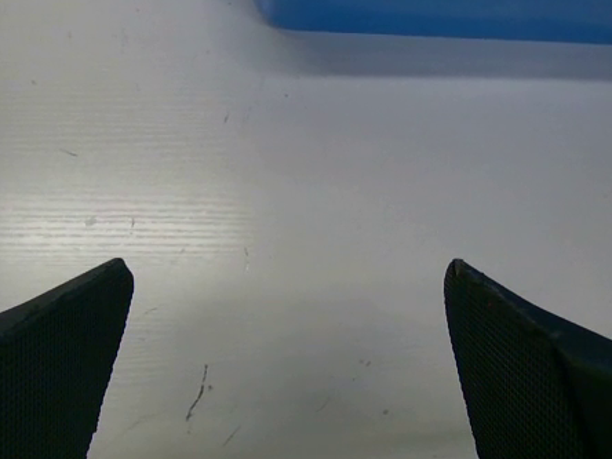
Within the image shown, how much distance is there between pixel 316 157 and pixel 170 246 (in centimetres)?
12.5

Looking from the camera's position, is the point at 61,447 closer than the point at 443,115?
Yes

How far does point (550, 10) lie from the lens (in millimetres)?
367

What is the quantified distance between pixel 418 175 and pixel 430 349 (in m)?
0.133

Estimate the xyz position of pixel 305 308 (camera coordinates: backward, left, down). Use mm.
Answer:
(-399, 0, 57)

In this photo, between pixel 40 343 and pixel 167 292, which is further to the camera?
pixel 167 292

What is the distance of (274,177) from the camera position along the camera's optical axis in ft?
1.318

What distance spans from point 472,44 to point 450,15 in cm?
7.1

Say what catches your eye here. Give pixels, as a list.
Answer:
- bin (485,3)

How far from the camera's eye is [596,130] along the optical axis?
1.497 feet

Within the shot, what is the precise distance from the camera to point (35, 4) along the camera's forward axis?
38.0cm

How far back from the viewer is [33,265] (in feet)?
1.202

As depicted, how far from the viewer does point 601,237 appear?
449 mm

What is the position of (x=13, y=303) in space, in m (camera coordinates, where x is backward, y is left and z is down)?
(-0.362, 0.196, 0.050)

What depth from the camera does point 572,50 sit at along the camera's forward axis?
0.457 metres

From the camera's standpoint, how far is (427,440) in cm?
41.0

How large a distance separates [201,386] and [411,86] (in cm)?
27.7

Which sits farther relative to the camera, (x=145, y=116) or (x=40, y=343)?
(x=145, y=116)
